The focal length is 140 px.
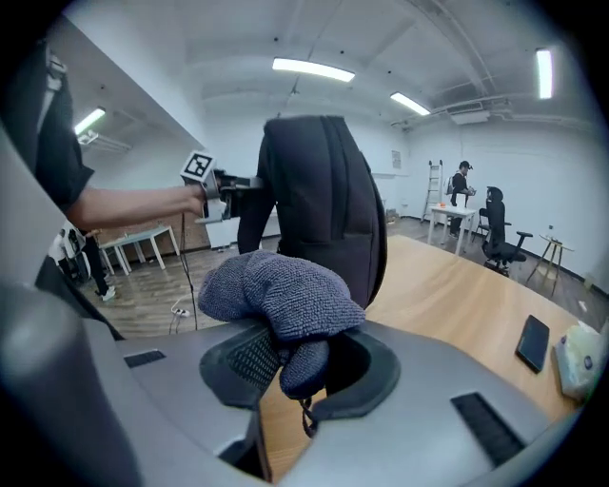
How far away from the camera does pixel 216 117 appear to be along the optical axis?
2.152m

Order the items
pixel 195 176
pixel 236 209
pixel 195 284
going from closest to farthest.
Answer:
pixel 195 176 < pixel 236 209 < pixel 195 284

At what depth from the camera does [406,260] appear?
0.482 meters

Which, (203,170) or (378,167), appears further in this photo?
(378,167)

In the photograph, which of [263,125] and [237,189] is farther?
[263,125]

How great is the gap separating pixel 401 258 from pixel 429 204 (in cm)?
466.5

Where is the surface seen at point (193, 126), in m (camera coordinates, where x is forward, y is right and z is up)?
(1.573, -1.693, 1.800)

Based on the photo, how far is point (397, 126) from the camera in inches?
128.20

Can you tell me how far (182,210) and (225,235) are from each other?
3.060 m

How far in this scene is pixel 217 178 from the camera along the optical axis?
0.266m

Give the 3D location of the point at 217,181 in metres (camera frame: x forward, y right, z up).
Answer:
(0.267, -0.178, 0.128)

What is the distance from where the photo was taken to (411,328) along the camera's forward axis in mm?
227

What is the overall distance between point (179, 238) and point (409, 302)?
13.010 ft

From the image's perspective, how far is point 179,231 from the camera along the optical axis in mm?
2712

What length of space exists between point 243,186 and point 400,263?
1.824 ft

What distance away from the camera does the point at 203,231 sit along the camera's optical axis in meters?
2.894

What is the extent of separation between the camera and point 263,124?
2.509 metres
